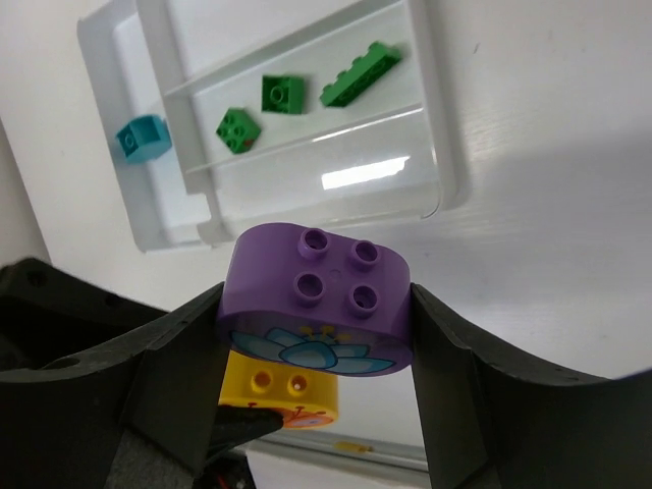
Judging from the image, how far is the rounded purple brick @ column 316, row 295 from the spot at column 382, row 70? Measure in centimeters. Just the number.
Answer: 25.0
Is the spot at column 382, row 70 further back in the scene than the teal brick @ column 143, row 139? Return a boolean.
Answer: false
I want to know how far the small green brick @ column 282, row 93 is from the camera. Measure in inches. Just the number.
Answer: 13.5
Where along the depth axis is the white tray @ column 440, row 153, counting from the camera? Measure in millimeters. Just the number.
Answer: 306
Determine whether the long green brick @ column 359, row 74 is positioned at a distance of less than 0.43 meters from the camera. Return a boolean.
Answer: true
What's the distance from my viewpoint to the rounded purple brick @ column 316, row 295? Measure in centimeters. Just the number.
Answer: 11.4
